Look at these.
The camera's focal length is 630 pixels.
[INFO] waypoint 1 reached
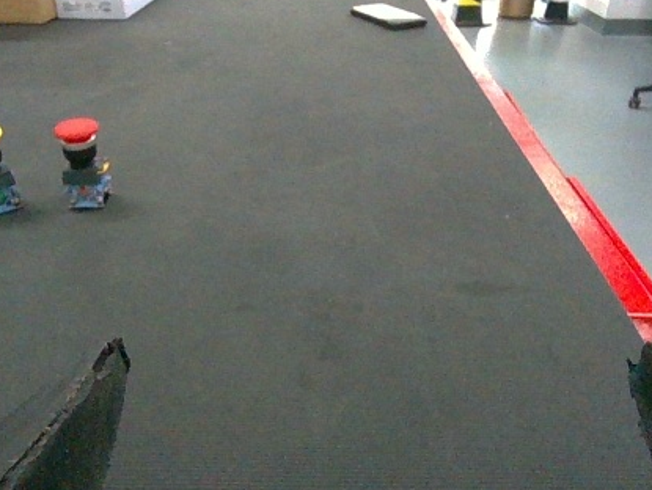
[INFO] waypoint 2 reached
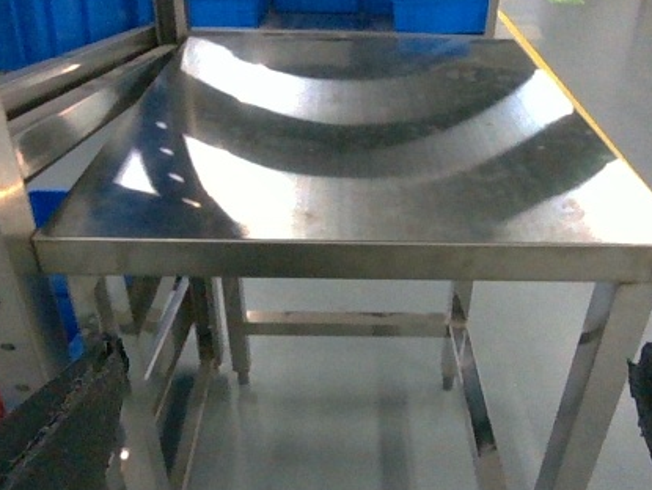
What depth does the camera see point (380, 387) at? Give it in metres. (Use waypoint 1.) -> 0.401 m
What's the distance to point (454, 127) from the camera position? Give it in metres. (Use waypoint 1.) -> 0.771 m
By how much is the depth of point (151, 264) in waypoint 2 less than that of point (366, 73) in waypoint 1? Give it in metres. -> 0.423 m
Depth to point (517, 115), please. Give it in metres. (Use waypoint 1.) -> 0.810 m
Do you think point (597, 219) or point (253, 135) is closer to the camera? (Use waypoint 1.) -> point (597, 219)
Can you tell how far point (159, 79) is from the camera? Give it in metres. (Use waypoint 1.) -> 0.909 m
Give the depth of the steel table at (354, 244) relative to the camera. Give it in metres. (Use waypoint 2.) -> 0.514 m
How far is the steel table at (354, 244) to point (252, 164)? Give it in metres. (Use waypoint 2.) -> 0.178 m
